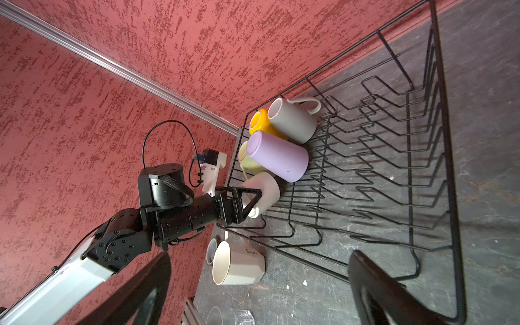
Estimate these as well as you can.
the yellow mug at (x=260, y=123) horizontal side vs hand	right
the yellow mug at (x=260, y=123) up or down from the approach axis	down
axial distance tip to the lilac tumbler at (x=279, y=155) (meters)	0.284
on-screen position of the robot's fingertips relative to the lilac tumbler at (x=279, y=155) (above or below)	below
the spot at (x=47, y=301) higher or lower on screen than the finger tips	lower
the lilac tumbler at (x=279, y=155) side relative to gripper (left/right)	right
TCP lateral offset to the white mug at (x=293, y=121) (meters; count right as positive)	0.087
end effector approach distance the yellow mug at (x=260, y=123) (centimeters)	40.2
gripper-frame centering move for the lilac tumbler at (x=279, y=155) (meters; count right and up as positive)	(0.051, -0.080)
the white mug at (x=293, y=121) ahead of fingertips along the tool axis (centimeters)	34.1
